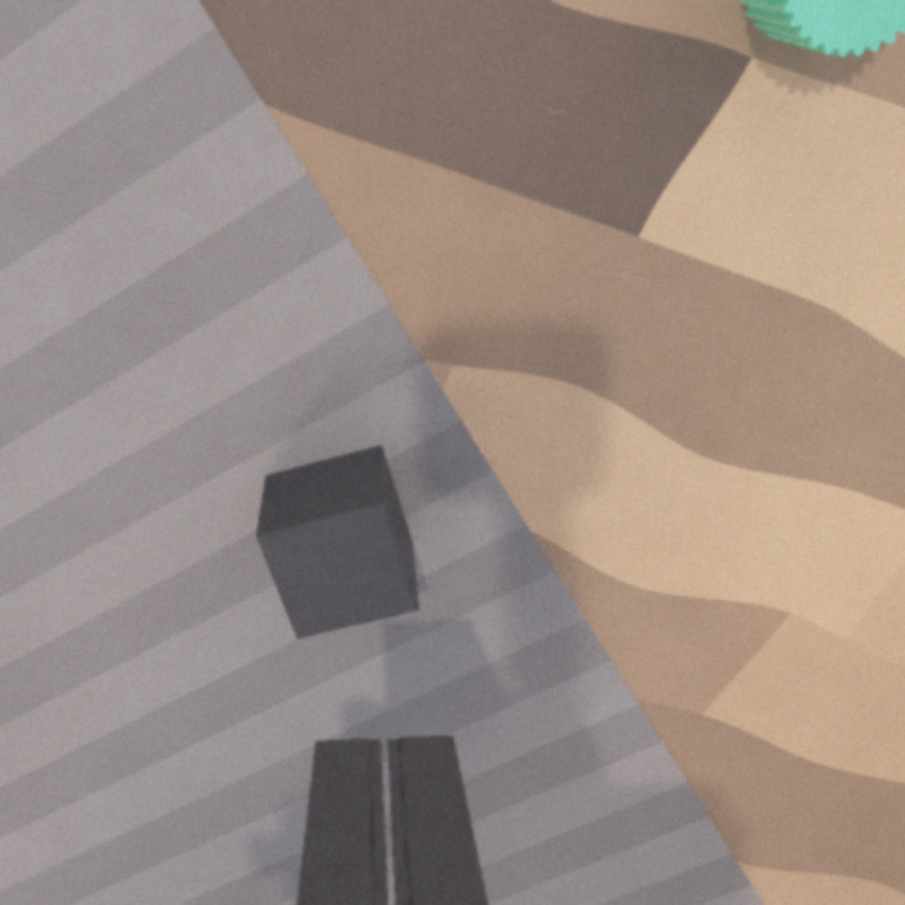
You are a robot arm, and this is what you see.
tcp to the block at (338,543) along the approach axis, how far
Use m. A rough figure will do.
I'd say 0.06 m.
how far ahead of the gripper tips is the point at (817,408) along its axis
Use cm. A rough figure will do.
Approx. 9 cm.
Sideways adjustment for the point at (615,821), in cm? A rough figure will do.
About 6 cm right.
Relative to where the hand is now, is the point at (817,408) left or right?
Right, I think.
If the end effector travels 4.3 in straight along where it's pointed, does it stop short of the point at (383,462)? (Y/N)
N
